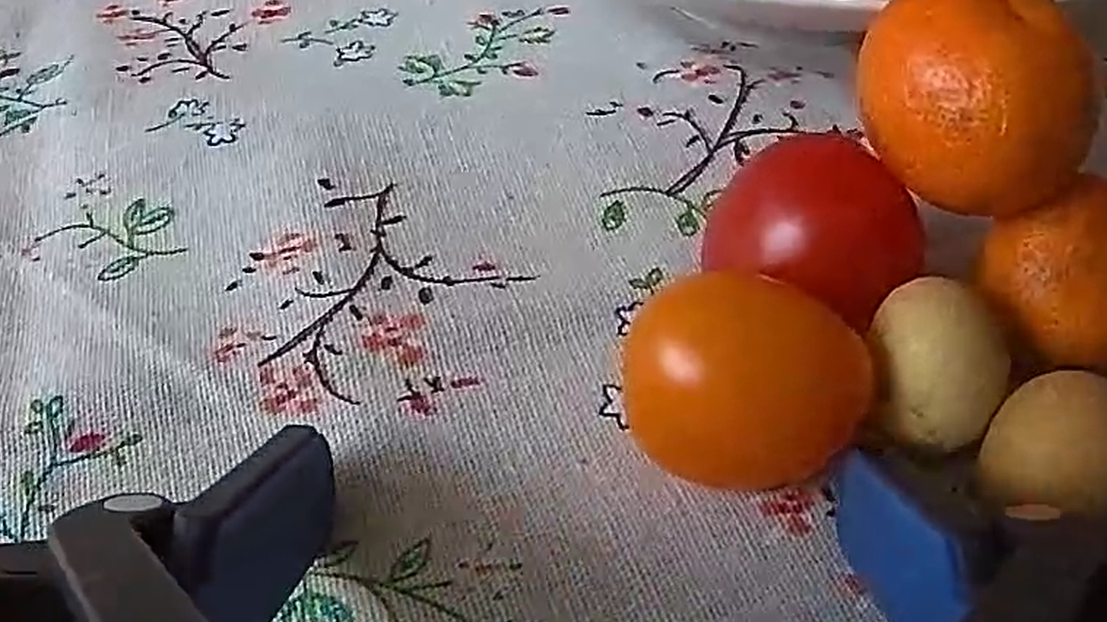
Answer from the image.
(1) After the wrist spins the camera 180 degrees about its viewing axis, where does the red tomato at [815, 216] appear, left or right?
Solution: left
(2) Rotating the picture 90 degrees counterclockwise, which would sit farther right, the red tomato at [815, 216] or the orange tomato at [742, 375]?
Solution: the orange tomato
